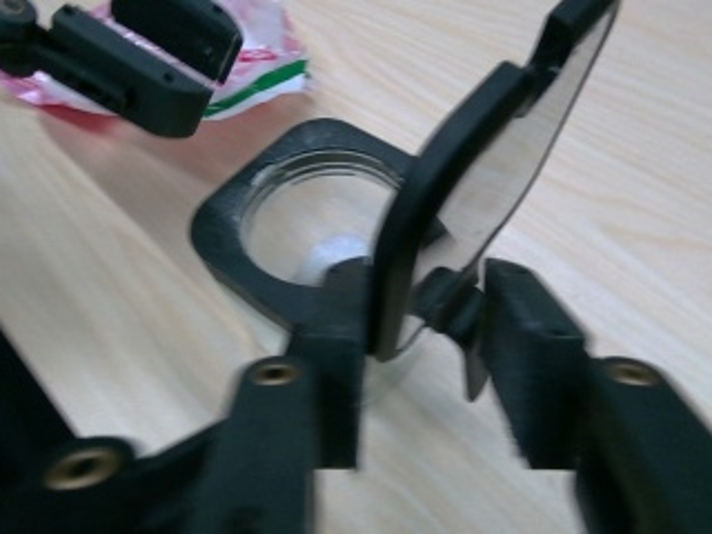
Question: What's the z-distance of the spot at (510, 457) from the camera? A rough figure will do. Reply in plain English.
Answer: From the viewpoint of this photo, the spot at (510, 457) is 8 inches away.

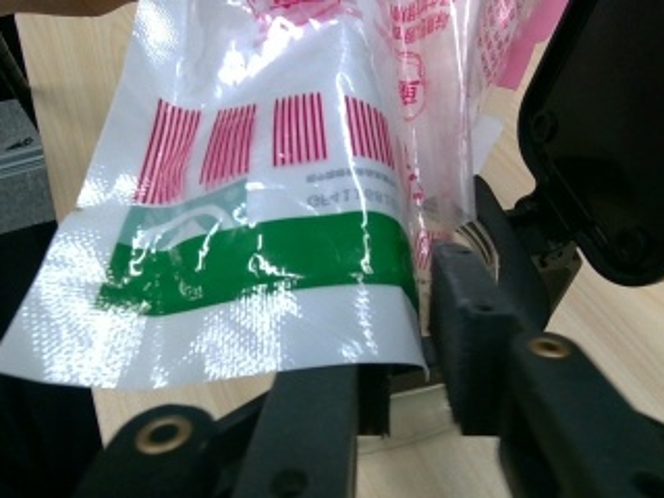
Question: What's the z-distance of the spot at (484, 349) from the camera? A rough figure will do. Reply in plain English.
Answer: From the viewpoint of this photo, the spot at (484, 349) is 3 inches away.

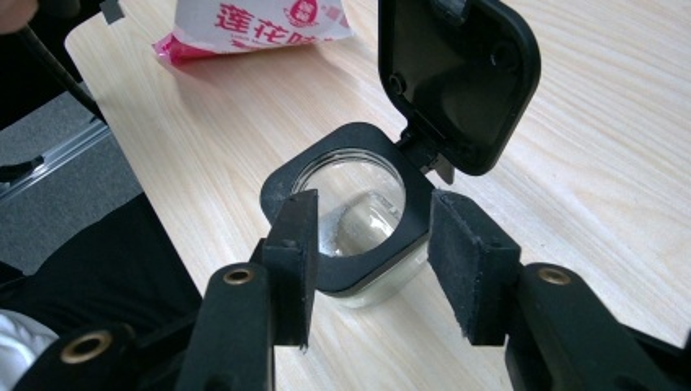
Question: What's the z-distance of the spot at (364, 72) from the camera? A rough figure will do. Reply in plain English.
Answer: From the viewpoint of this photo, the spot at (364, 72) is 12 inches away.

